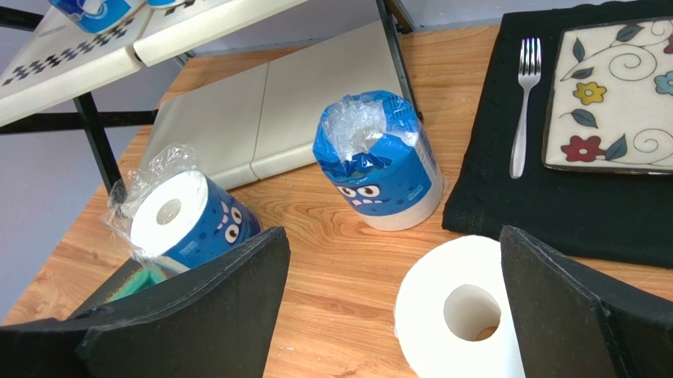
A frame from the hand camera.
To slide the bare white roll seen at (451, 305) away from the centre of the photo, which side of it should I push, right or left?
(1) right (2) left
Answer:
(2) left
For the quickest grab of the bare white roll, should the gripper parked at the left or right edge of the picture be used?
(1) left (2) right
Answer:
(2) right
